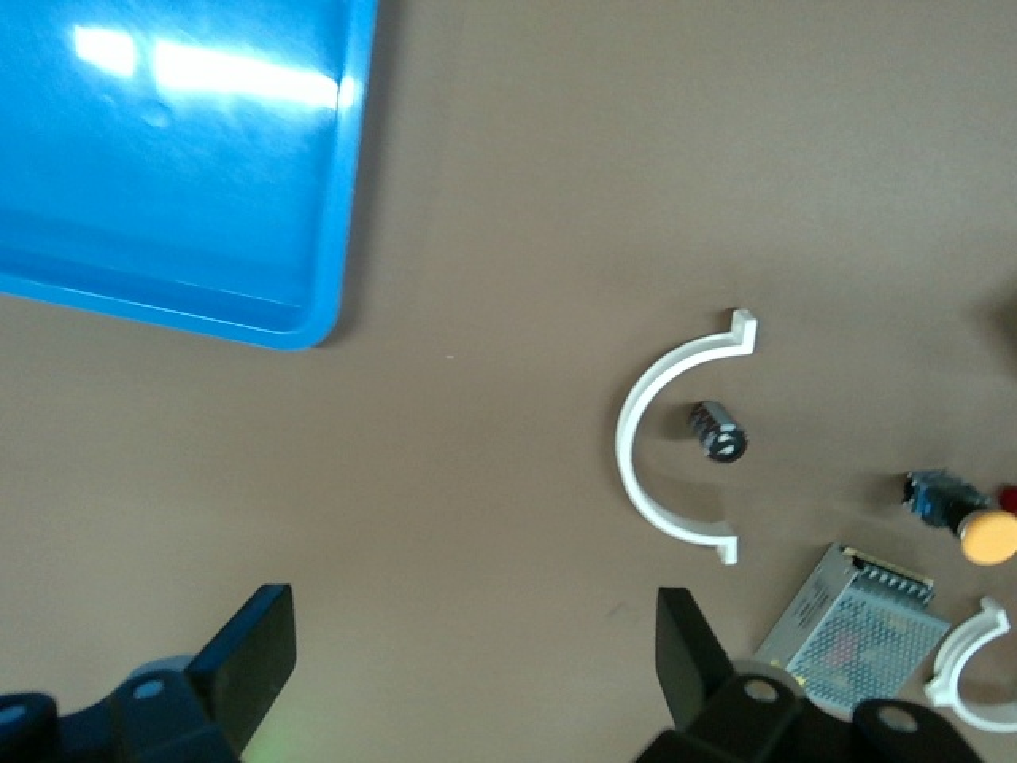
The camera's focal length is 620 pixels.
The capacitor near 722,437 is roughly 27 mm across.
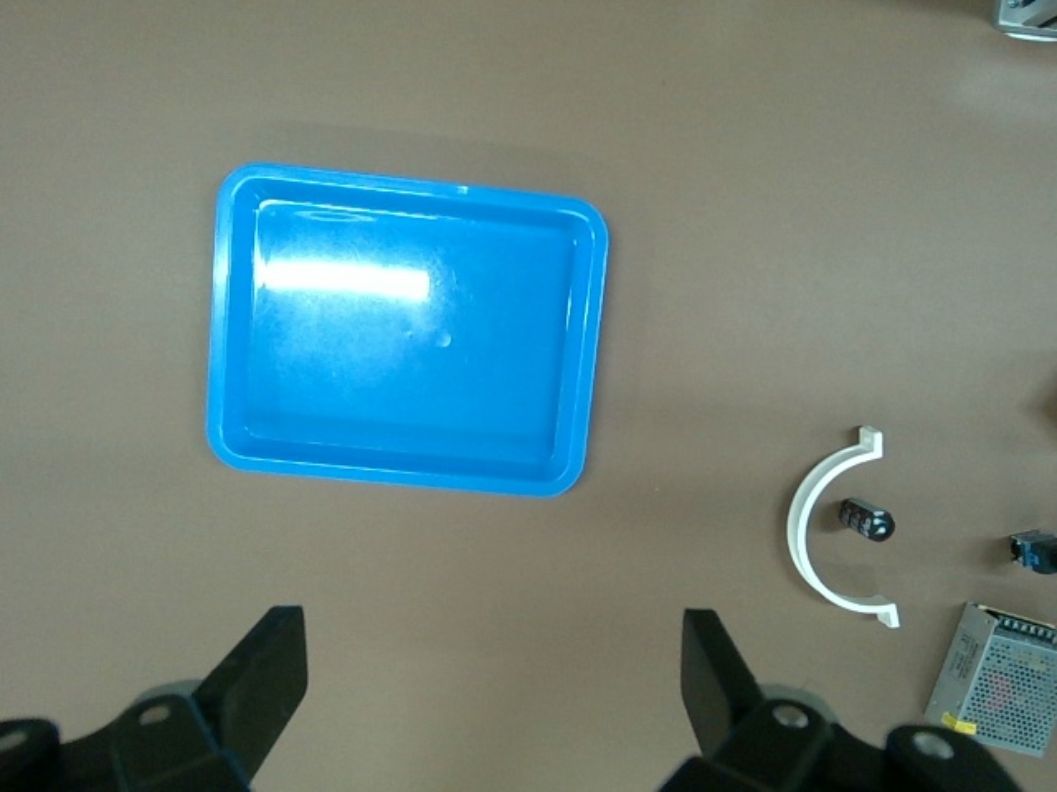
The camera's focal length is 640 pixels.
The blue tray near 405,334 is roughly 331 mm across.
